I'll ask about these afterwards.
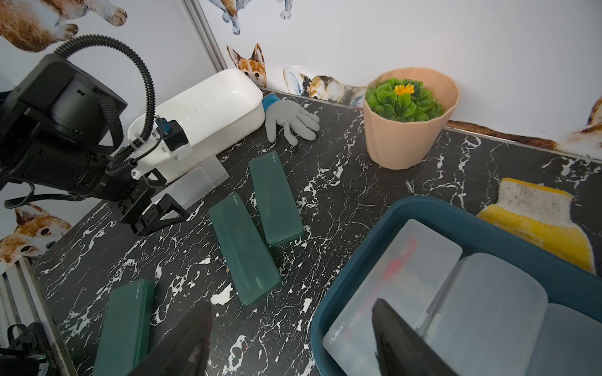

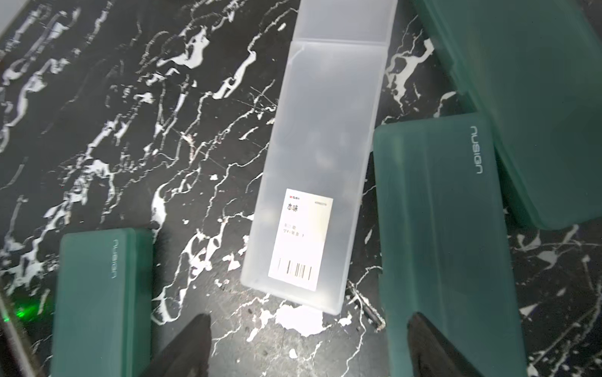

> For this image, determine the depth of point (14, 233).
0.267 meters
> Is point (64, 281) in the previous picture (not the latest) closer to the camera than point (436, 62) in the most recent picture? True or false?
False
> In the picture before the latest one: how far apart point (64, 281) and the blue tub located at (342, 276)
0.589 meters
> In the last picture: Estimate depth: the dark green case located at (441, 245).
0.146 meters
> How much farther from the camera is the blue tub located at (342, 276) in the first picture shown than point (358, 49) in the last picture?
0.066 meters
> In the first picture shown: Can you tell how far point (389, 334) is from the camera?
0.081 meters
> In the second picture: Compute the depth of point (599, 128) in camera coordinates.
0.133 meters
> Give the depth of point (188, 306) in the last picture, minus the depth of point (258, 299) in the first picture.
-0.120 meters
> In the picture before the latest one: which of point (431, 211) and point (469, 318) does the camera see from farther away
Point (431, 211)
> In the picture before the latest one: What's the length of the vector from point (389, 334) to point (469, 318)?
0.232 meters
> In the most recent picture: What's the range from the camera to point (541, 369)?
0.150 meters
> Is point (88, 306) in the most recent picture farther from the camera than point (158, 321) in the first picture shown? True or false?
False
